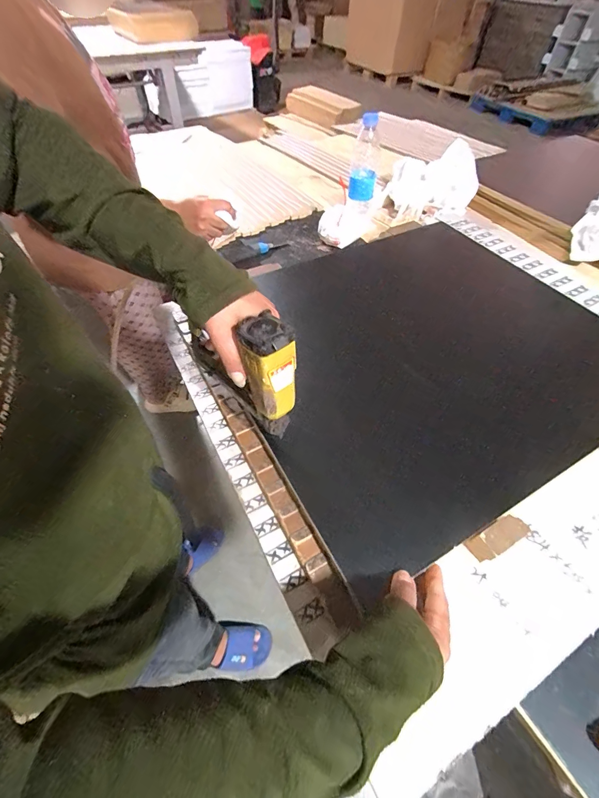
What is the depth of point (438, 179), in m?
0.837
